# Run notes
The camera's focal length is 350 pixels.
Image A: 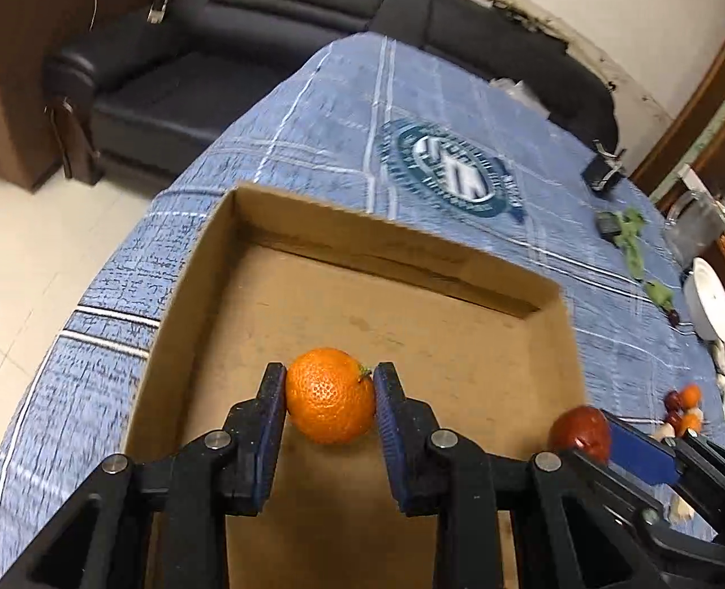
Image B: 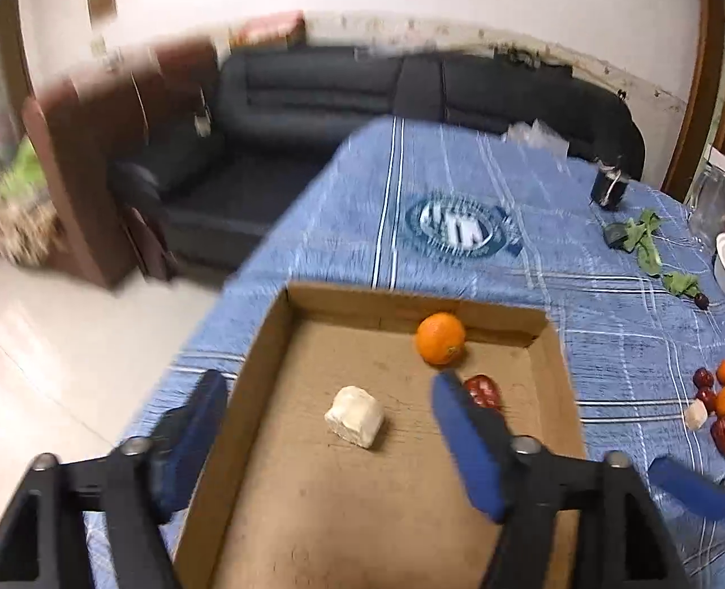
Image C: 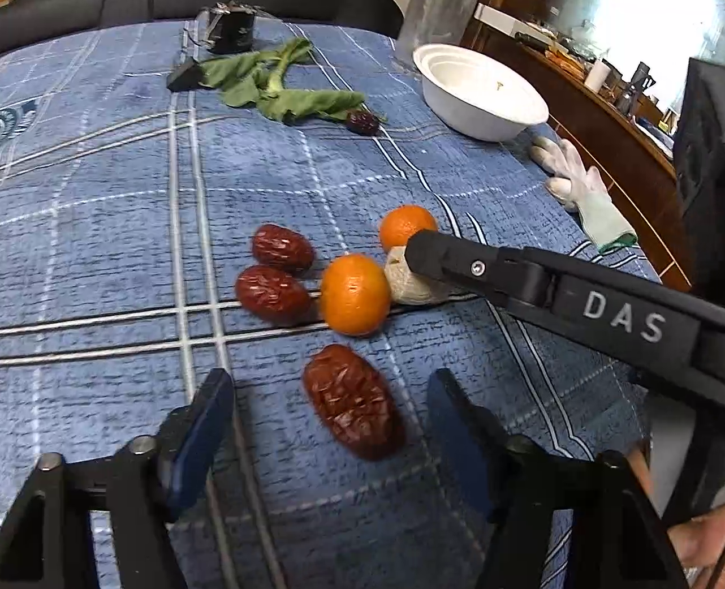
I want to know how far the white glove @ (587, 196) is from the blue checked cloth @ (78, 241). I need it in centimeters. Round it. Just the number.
39

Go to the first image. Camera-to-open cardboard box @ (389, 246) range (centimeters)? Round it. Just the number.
18

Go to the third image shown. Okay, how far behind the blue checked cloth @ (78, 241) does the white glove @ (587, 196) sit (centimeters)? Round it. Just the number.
14

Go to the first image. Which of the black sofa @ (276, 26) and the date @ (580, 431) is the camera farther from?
black sofa

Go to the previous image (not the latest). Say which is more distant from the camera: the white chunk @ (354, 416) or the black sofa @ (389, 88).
black sofa

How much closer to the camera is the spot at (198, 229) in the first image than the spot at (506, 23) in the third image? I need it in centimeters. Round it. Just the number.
49

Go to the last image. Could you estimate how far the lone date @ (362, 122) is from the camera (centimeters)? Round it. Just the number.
24

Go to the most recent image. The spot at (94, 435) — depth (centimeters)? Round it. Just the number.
9

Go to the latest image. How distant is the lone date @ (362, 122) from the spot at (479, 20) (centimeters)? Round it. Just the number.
93

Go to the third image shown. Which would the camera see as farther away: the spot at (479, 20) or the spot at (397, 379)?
spot at (479, 20)

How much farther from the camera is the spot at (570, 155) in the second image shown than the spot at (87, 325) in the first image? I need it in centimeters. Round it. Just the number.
92

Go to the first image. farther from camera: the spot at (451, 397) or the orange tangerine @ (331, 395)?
spot at (451, 397)

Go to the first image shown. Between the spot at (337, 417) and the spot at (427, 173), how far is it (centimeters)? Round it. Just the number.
23

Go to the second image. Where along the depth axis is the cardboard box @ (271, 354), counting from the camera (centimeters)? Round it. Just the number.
22

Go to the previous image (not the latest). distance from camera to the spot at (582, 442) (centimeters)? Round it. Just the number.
16

